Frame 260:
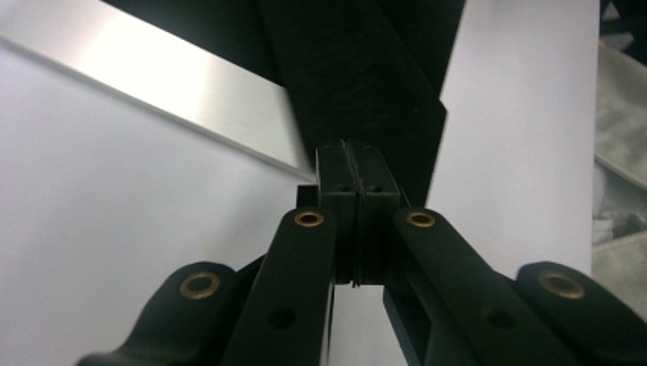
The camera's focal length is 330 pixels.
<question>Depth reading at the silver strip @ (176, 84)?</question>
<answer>about 125 mm</answer>
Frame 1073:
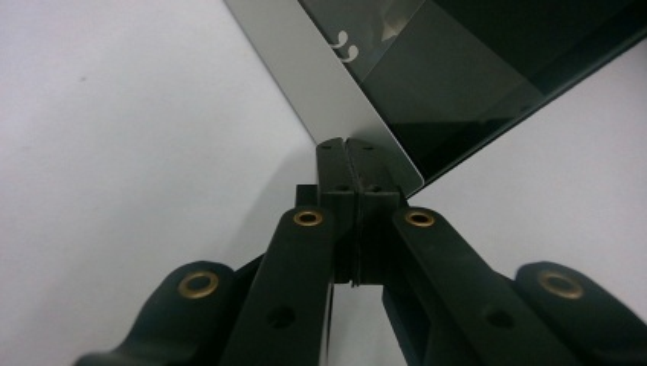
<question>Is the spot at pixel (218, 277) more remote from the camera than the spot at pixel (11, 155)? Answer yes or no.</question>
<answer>no</answer>
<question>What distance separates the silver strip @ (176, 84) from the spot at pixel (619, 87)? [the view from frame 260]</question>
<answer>about 281 mm</answer>
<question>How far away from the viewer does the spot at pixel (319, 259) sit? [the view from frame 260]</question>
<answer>about 62 mm</answer>
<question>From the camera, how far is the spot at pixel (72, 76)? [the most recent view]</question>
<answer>about 103 mm</answer>
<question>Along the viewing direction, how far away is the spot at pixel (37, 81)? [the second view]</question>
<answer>about 100 mm</answer>
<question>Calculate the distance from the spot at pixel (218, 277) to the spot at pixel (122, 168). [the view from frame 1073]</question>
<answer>about 57 mm</answer>
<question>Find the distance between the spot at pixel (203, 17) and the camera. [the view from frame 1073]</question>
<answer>about 128 mm</answer>
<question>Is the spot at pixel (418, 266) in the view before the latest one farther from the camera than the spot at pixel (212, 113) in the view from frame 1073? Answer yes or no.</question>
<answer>no</answer>
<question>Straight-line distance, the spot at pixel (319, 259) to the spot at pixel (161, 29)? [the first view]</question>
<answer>about 118 mm</answer>
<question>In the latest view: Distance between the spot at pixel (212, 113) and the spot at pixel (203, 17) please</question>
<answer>about 45 mm</answer>
